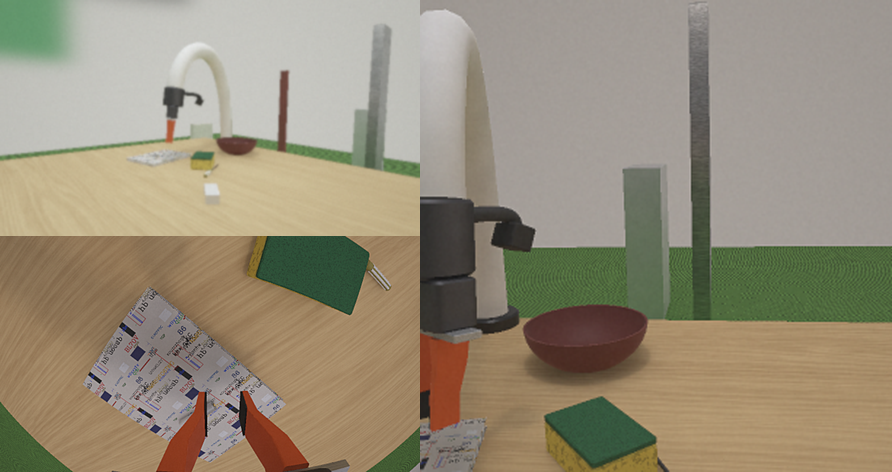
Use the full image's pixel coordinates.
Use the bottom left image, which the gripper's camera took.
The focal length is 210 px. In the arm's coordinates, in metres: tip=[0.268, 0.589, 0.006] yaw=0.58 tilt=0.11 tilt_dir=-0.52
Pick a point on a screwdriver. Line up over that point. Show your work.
Screwdriver: pixel (378, 276)
Spot straight below the gripper: (216, 372)
Error right in the image ~ 0.179 m
Error up in the image ~ 0.105 m
Image right, in the arm's axes = (cos(yaw), sin(yaw)) = (cos(0.58), sin(0.58)) = (0.836, 0.548)
Image up, in the arm's axes = (-sin(yaw), cos(yaw)) = (-0.548, 0.836)
Move = error right * image right + error up * image up = 0.179 * (0.836, 0.548) + 0.105 * (-0.548, 0.836) = (0.092, 0.186) m
New position = tip + move = (0.268, 0.589) + (0.092, 0.186) = (0.360, 0.775) m
Distance to move = sqrt(0.092**2 + 0.186**2) = 0.208 m
Lined up before the move (within 0.02 m)? 0.208 >= 0.02, so no
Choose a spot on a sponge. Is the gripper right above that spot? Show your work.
Sponge: pixel (312, 267)
Spot straight below the gripper: (216, 372)
Error right in the image ~ 0.072 m
Error up in the image ~ 0.101 m
Image right, in the arm's axes = (cos(yaw), sin(yaw)) = (cos(0.58), sin(0.58)) = (0.836, 0.548)
Image up, in the arm's axes = (-sin(yaw), cos(yaw)) = (-0.548, 0.836)
Move = error right * image right + error up * image up = 0.072 * (0.836, 0.548) + 0.101 * (-0.548, 0.836) = (0.005, 0.124) m
New position = tip + move = (0.268, 0.589) + (0.005, 0.124) = (0.273, 0.713) m
Distance to move = sqrt(0.005**2 + 0.124**2) = 0.124 m
Lined up (within 0.02 m)? 0.124 >= 0.02, so no
